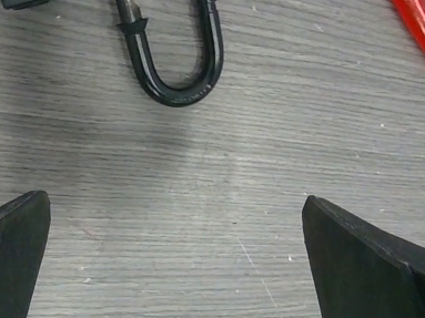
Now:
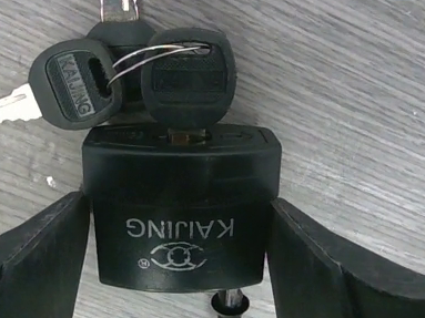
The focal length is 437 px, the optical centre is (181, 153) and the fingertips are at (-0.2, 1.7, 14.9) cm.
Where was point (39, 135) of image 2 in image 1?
out of view
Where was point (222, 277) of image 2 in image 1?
out of view
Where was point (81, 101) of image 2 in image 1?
out of view
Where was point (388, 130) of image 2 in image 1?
out of view
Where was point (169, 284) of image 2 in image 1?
out of view
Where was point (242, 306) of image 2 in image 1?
[143, 22]
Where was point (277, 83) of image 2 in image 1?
out of view
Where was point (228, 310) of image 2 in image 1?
[132, 26]
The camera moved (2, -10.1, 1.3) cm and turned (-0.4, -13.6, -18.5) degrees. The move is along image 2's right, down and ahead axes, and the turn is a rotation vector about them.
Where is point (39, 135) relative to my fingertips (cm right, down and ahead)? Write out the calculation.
Same point in image 1: out of view, so can't triangulate
Estimated depth ~ 14.5 cm
Right of the camera = (x - centre x) * depth / focal length = (39 - 181) * 14.5 / 437 = -4.7 cm
Down from the camera = (y - centre y) * depth / focal length = (135 - 153) * 14.5 / 437 = -0.6 cm
Offset = (right, down, depth) - fingertips = (-4.7, -0.6, 14.5) - (-0.2, 1.7, 14.9) = (-4.5, -2.3, -0.4) cm
Would closing now pinch that exact spot? maybe
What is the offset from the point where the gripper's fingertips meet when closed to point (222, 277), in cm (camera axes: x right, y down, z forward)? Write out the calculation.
Same point in image 1: out of view, so can't triangulate
Estimated depth ~ 13.1 cm
Right of the camera = (x - centre x) * depth / focal length = (222 - 181) * 13.1 / 437 = 1.2 cm
Down from the camera = (y - centre y) * depth / focal length = (277 - 153) * 13.1 / 437 = 3.7 cm
Offset = (right, down, depth) - fingertips = (1.2, 3.7, 13.1) - (-0.2, 1.7, 14.9) = (1.4, 2.0, -1.8) cm
Would closing now pinch that exact spot? maybe
